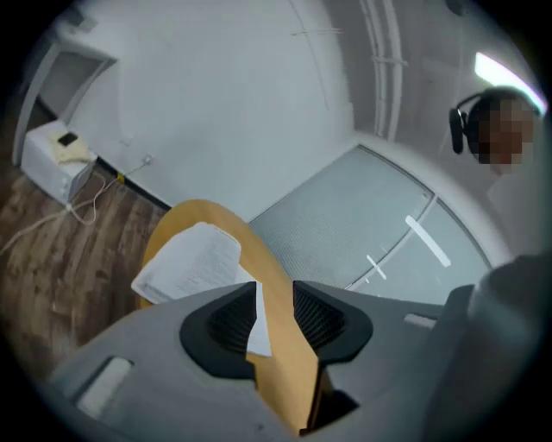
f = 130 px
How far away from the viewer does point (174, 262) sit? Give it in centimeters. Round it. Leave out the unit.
19
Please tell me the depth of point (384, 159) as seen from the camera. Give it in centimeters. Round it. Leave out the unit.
122
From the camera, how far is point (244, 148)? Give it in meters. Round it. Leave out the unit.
1.16
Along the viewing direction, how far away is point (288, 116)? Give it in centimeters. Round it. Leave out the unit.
112
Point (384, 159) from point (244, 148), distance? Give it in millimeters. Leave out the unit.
1631
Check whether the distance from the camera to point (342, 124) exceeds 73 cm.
yes
